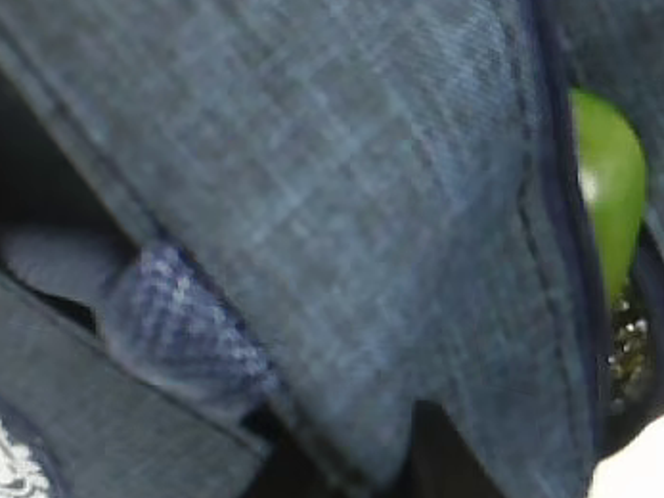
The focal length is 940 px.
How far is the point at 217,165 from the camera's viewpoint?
3.45 inches

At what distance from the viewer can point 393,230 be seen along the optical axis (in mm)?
94

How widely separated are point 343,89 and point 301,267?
18 mm

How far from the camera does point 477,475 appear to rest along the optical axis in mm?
97

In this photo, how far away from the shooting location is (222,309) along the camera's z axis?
89 millimetres

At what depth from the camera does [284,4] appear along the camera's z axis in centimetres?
8.9

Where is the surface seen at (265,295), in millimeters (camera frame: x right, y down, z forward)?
(-6, 4, 89)

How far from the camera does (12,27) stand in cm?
8.4

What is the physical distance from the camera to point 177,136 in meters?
0.087

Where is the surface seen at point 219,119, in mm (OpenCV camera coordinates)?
(-11, -12, 88)

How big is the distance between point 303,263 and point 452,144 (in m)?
0.020

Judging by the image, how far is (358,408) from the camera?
0.311 feet

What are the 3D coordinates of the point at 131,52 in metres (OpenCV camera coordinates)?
(-0.018, -0.018, 0.086)

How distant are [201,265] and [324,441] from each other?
0.022m

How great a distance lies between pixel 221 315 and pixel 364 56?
0.029m

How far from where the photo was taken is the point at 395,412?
0.098 metres
